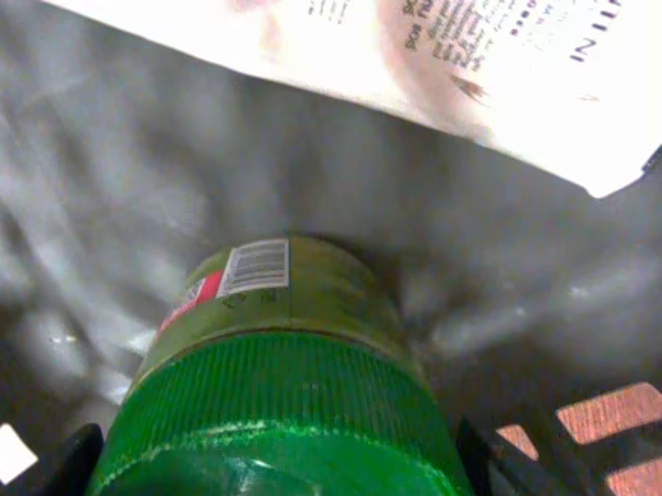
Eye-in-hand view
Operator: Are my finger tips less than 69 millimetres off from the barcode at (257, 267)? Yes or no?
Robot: yes
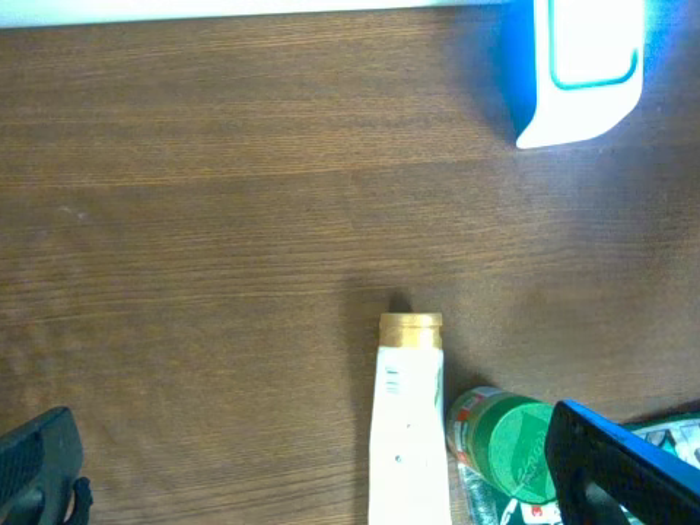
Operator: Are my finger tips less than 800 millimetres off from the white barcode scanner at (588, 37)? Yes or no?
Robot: yes
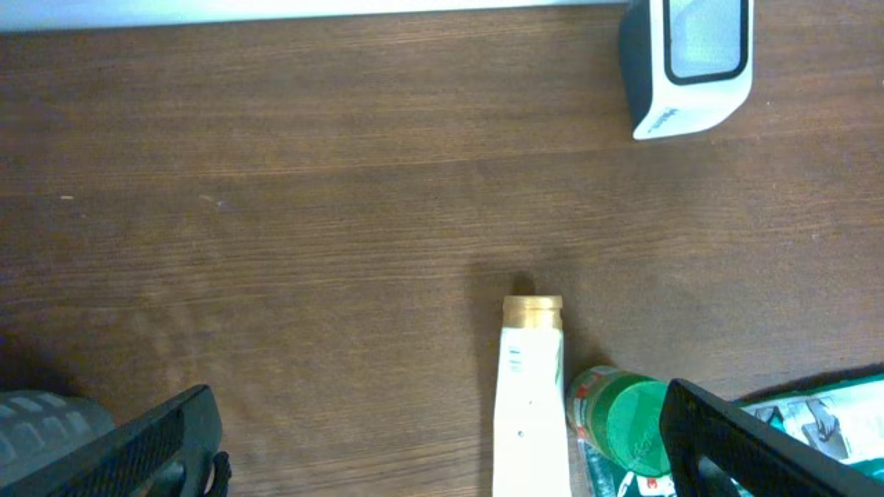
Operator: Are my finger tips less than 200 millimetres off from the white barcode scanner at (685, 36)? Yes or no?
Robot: no
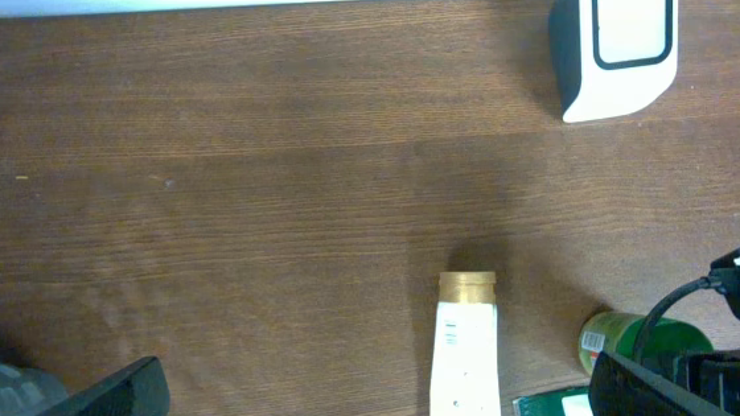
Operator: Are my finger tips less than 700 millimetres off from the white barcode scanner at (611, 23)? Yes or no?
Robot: yes
